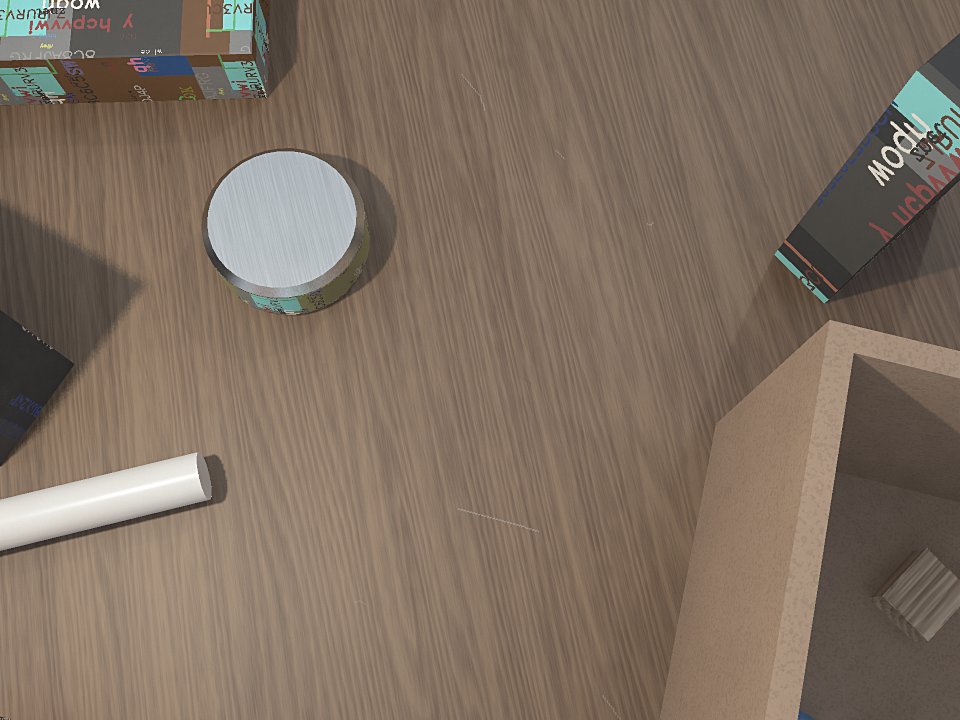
Estimate the distance between the camera and the can at pixel (286,231). In cm, please. Round it. Reply in plain English.
Answer: Depth: 51 centimeters.
How much is the distance from the can at pixel (286,231) to the block at pixel (919,595) (cm)? Round it. Reply in plain English.
Answer: It comes to 36 centimeters.
What depth does the camera see the block at pixel (919,595) at (cm)? Round it. Reply in plain English.
Answer: Close to 47 centimeters.
So how far away from us is pixel (546,622) in this picture (cm)? Round it. Reply in plain English.
Answer: I'd say 49 centimeters.
